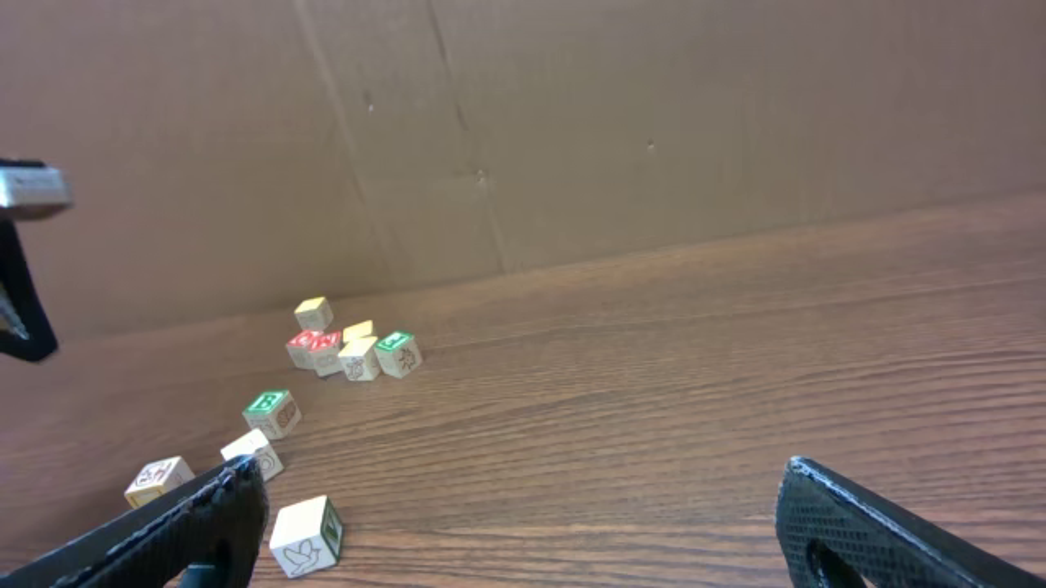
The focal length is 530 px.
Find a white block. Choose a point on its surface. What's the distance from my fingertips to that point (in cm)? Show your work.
Where the fingertips would meet: pixel (517, 486), depth ≈ 9.5 cm
White block: pixel (311, 530), depth ≈ 30.8 cm
Forward = object depth − fingertip depth = 30.8 − 9.5 = 21.3 cm
Right of the fingertips ≈ -12.1 cm
Down from the fingertips ≈ 10.5 cm
Distance = √(forward² + right² + down²) = √(21.3² + (-12.1)² + 10.5²) = 26.7 cm
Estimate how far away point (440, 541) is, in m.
0.316
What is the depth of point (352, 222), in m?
0.656
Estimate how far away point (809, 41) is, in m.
0.485
